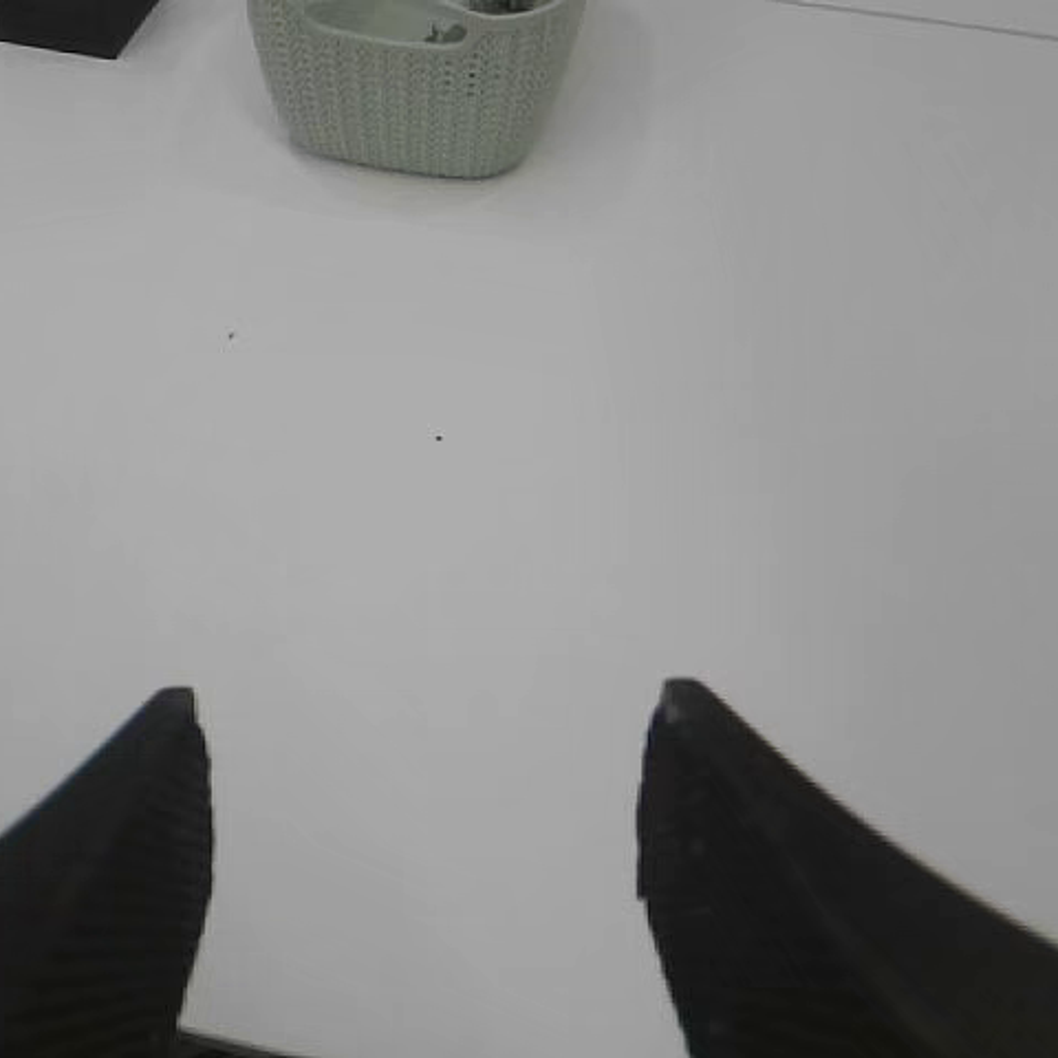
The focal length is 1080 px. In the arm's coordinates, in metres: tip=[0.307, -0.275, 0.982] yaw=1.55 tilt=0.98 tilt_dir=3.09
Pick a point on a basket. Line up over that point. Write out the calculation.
Basket: at (411, 100)
Going straight down, the gripper lands at: (377, 981)
Gap right in the image ≈ 0.012 m
Gap up in the image ≈ 0.356 m
Image right, in the arm's axes = (cos(yaw), sin(yaw)) = (cos(1.55), sin(1.55)) = (0.021, 1.000)
Image up, in the arm's axes = (-sin(yaw), cos(yaw)) = (-1.000, 0.021)
Move = gap right × image right + gap up × image up = 0.012 × (0.021, 1.000) + 0.356 × (-1.000, 0.021) = (-0.356, 0.019) m
Target = tip + move = (0.307, -0.275) + (-0.356, 0.019) = (-0.049, -0.256) m
Length of the move = √((-0.356)² + 0.019²) = 0.357 m
Lined up to begin with (within 0.02 m)? 0.357 ≥ 0.02, so no
